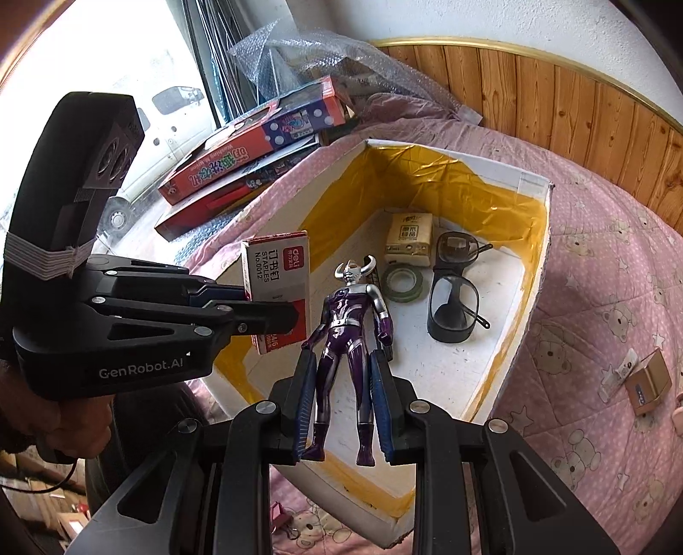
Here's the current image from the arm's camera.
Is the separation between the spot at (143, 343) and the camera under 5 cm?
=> nope
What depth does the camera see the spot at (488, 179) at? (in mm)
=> Depth: 225 mm.
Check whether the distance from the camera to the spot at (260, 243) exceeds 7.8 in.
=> nope
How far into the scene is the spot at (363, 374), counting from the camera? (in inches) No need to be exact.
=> 4 in.
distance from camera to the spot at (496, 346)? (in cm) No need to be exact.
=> 22 cm or so.
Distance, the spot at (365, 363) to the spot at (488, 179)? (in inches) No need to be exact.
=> Roughly 9 in in a straight line.
